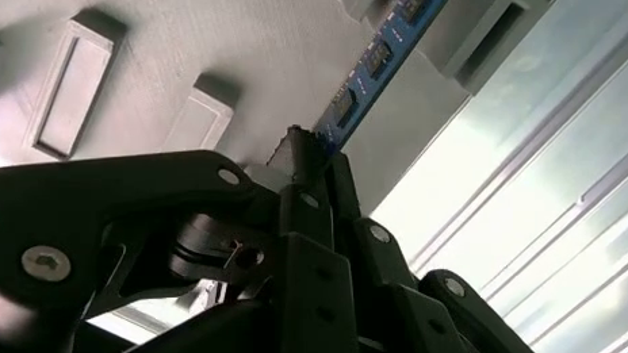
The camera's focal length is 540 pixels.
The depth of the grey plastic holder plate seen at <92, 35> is 182 millimeters.
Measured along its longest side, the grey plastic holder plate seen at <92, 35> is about 58 millimeters.
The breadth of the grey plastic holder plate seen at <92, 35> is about 18 millimeters.
